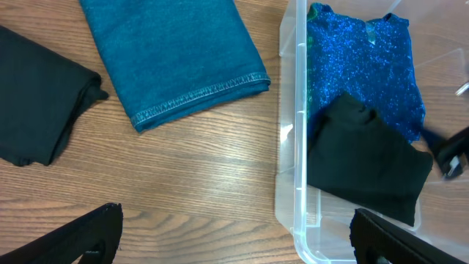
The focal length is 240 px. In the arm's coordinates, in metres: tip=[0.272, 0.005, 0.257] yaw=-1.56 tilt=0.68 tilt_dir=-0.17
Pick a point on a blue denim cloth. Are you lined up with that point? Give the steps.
Blue denim cloth: at (181, 58)
Going straight down, the gripper lands at: (208, 192)
Offset right in the image ≈ -0.046 m
Offset up in the image ≈ 0.185 m
Image right, in the arm's axes = (cos(yaw), sin(yaw)) = (cos(-1.56), sin(-1.56)) = (0.011, -1.000)
Image up, in the arm's axes = (-sin(yaw), cos(yaw)) = (1.000, 0.011)
Move = offset right · image right + offset up · image up = -0.046 · (0.011, -1.000) + 0.185 · (1.000, 0.011) = (0.184, 0.048) m
New position = tip + move = (0.272, 0.005) + (0.184, 0.048) = (0.456, 0.053) m
Length of the move = √(0.184² + 0.048²) = 0.190 m
Lined up (within 0.02 m)? 0.190 ≥ 0.02, so no
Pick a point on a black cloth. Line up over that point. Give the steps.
Black cloth: at (51, 90)
Going straight down, the gripper lands at: (208, 192)
Offset right in the image ≈ -0.214 m
Offset up in the image ≈ 0.131 m
Image right, in the arm's axes = (cos(yaw), sin(yaw)) = (cos(-1.56), sin(-1.56)) = (0.011, -1.000)
Image up, in the arm's axes = (-sin(yaw), cos(yaw)) = (1.000, 0.011)
Move = offset right · image right + offset up · image up = -0.214 · (0.011, -1.000) + 0.131 · (1.000, 0.011) = (0.129, 0.215) m
New position = tip + move = (0.272, 0.005) + (0.129, 0.215) = (0.401, 0.220) m
Length of the move = √(0.129² + 0.215²) = 0.251 m
Lined up before moving (within 0.02 m)? 0.251 ≥ 0.02, so no
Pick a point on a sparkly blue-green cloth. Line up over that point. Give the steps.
Sparkly blue-green cloth: at (360, 65)
Going straight down, the gripper lands at: (208, 192)
Offset right in the image ≈ 0.244 m
Offset up in the image ≈ 0.206 m
Image right, in the arm's axes = (cos(yaw), sin(yaw)) = (cos(-1.56), sin(-1.56)) = (0.011, -1.000)
Image up, in the arm's axes = (-sin(yaw), cos(yaw)) = (1.000, 0.011)
Move = offset right · image right + offset up · image up = 0.244 · (0.011, -1.000) + 0.206 · (1.000, 0.011) = (0.209, -0.242) m
New position = tip + move = (0.272, 0.005) + (0.209, -0.242) = (0.481, -0.237) m
Length of the move = √(0.209² + (-0.242)²) = 0.320 m
Lined up before moving (within 0.02 m)? 0.320 ≥ 0.02, so no
